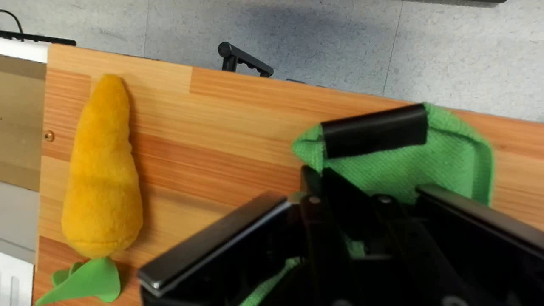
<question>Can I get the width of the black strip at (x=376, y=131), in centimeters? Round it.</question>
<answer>Approximately 2 centimeters.</answer>
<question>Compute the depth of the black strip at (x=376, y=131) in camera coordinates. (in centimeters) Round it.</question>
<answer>Approximately 16 centimeters.</answer>
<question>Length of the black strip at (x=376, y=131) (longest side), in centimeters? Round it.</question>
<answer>Approximately 5 centimeters.</answer>
